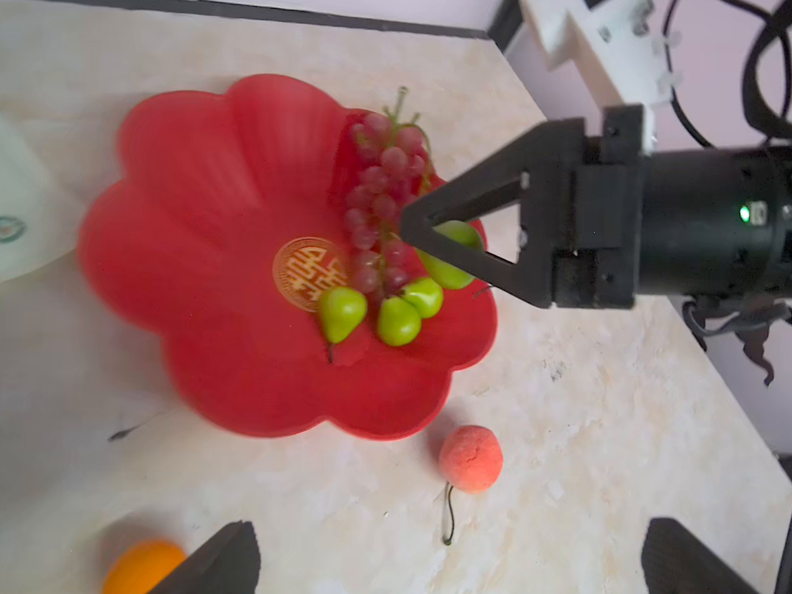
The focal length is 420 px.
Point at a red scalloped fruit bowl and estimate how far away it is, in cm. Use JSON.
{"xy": [214, 246], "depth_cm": 27.5}
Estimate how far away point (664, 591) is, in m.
0.088
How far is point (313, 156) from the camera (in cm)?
33.0
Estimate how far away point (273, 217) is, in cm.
31.0
